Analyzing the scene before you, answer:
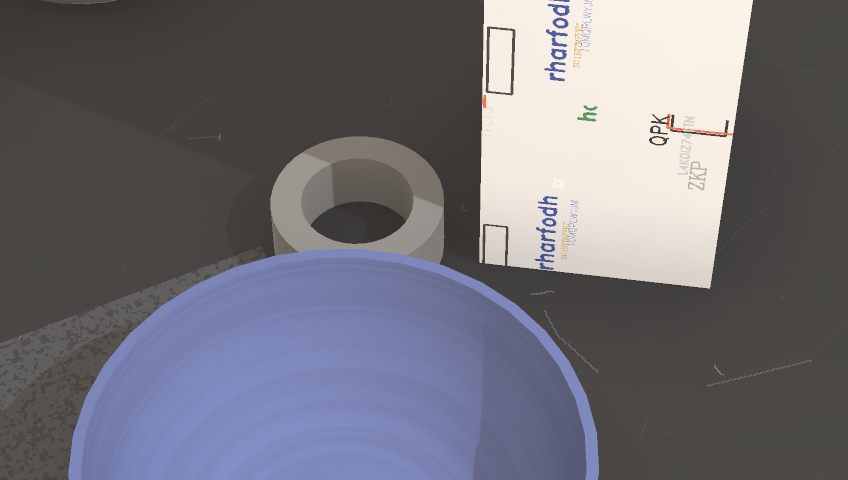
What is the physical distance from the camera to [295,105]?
2.212ft

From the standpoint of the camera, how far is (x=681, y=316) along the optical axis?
621 millimetres

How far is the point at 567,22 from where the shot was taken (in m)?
0.554

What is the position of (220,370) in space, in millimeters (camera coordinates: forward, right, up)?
(581, -54, -34)

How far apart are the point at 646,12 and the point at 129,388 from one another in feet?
0.531

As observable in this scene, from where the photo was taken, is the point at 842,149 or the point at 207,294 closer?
the point at 207,294

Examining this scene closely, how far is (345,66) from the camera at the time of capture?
685 mm

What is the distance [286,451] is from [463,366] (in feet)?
0.173

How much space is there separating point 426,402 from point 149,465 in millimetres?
76

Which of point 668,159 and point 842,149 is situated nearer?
point 668,159

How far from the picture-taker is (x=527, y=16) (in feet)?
1.819

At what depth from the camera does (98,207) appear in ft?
2.128

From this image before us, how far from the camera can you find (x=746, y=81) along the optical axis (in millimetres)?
679

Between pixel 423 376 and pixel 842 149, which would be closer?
pixel 423 376

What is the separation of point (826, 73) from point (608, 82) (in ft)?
0.449

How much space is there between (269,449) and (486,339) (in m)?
0.066

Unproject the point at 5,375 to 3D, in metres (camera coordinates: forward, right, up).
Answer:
(0.609, -0.116, -0.038)

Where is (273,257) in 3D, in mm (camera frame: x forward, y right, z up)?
(576, -39, -5)

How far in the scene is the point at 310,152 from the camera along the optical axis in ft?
2.087

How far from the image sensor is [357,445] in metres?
0.588

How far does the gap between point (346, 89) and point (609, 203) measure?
0.111 meters
